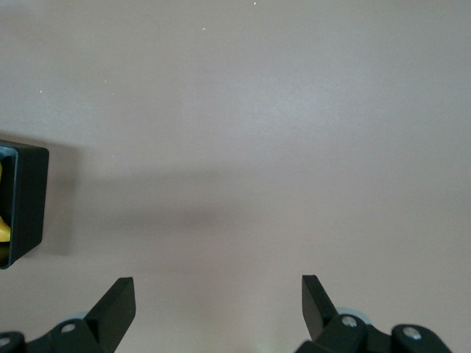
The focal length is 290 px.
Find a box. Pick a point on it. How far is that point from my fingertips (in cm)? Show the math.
Where the fingertips would meet: at (218, 281), depth ≈ 16.4 cm
Box: at (22, 198), depth ≈ 54.4 cm
Forward = object depth - fingertip depth = 54.4 - 16.4 = 38.0 cm
Right of the fingertips ≈ -40.4 cm
Down from the fingertips ≈ -1.9 cm
Distance = sqrt(forward^2 + right^2 + down^2) = sqrt(38.0^2 + (-40.4)^2 + (-1.9)^2) = 55.5 cm
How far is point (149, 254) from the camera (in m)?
0.648
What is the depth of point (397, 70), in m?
0.576
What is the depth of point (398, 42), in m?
0.568
